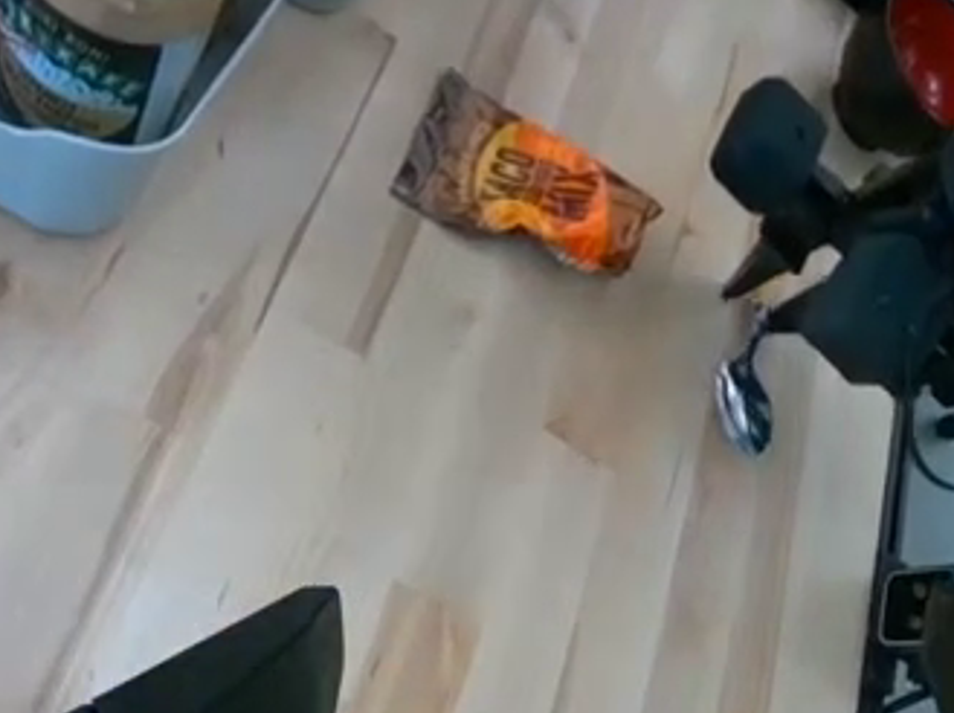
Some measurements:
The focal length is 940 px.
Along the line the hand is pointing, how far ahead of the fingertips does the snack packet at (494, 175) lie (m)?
About 0.361 m.
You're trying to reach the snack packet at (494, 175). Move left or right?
Going by the photo, left.
